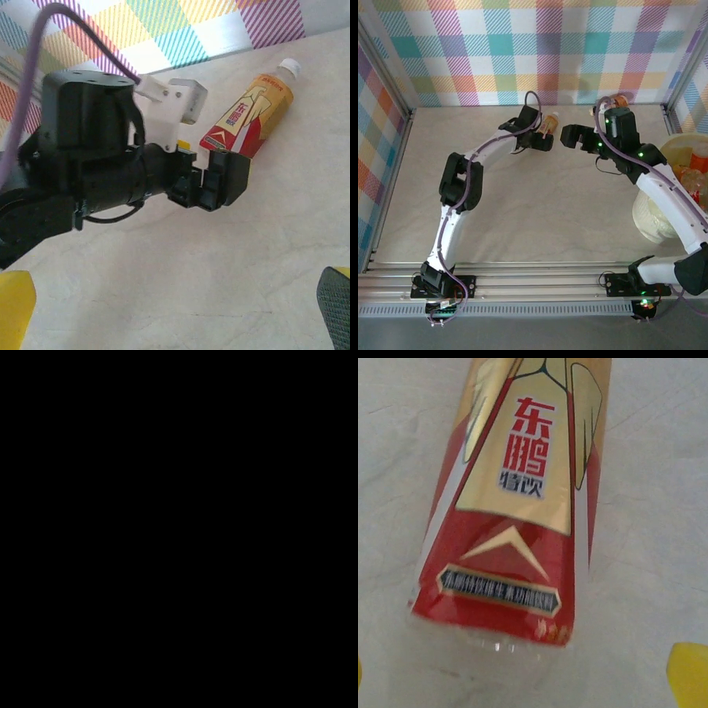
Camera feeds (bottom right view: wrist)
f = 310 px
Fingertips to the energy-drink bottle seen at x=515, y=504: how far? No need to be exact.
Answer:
48 mm
